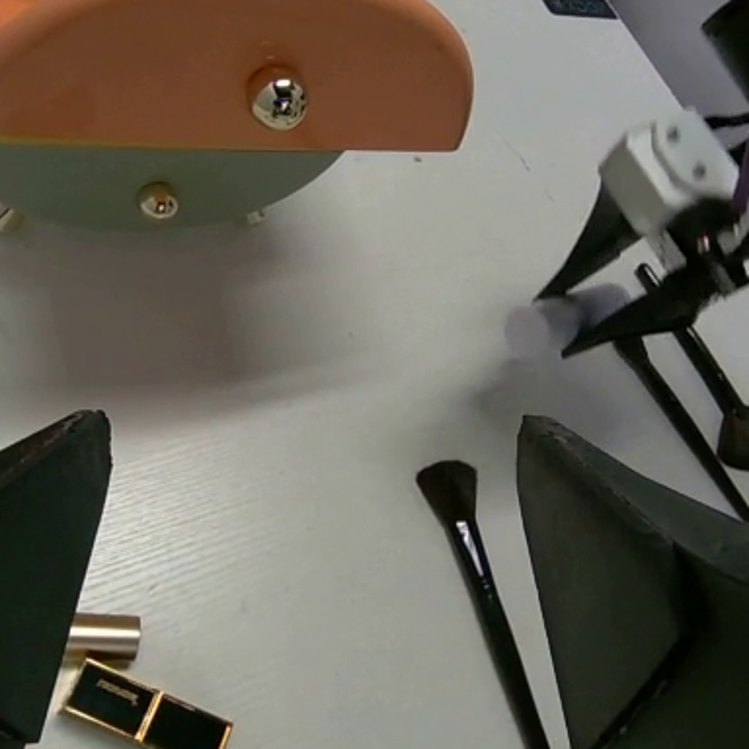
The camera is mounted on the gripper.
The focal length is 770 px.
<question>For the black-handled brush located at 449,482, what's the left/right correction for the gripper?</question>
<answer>It's 7.4 cm right.</answer>
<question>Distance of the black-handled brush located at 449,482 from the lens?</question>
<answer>47.4 cm or so.</answer>
